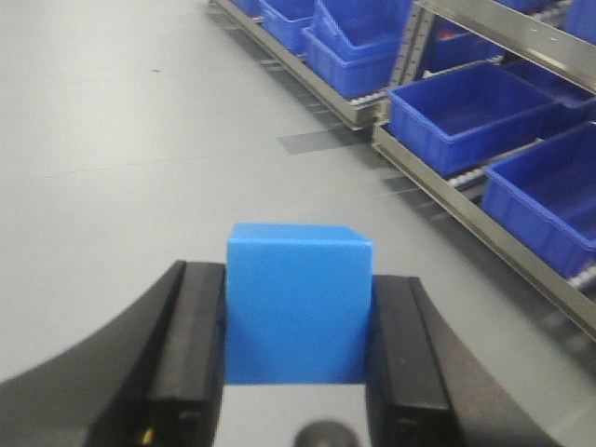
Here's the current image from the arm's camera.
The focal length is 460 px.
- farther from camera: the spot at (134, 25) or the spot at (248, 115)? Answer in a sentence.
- The more distant is the spot at (134, 25).
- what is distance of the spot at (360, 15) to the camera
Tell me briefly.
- 1.99 m or so.
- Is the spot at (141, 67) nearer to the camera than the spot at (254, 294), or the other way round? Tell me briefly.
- the spot at (254, 294)
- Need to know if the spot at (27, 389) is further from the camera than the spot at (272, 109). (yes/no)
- No
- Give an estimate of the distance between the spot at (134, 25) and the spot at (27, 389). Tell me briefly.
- Estimated: 2.87 m.
